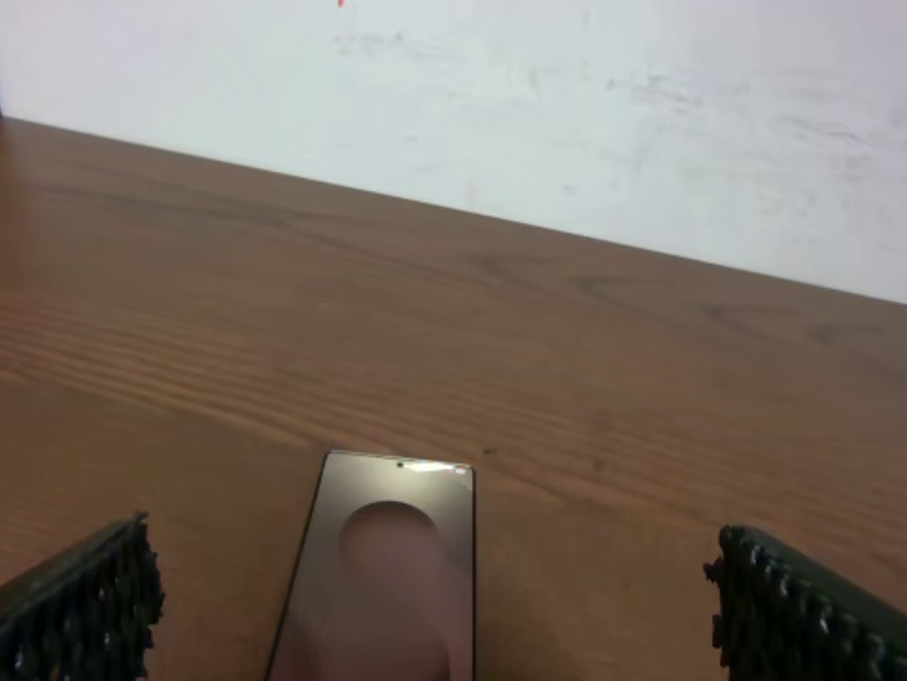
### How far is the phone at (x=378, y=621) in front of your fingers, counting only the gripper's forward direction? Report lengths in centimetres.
10.3

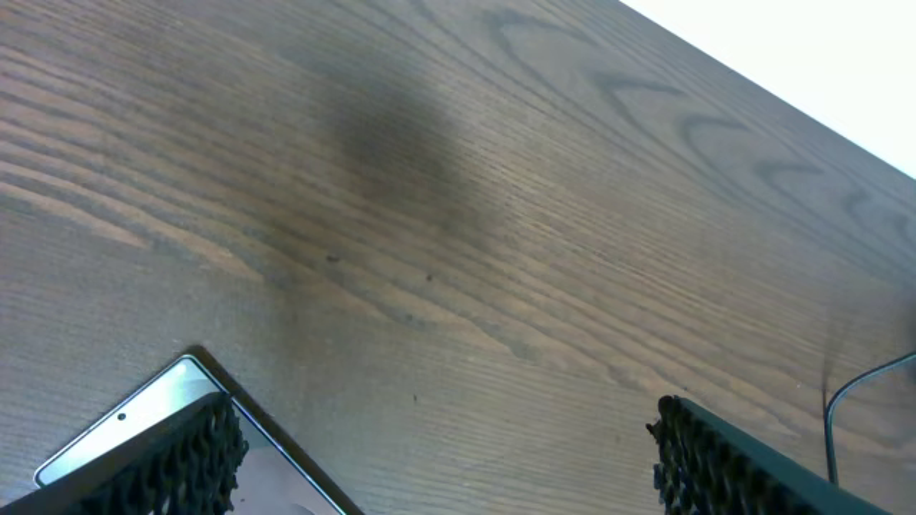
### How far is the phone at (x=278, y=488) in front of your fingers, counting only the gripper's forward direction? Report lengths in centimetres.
9.2

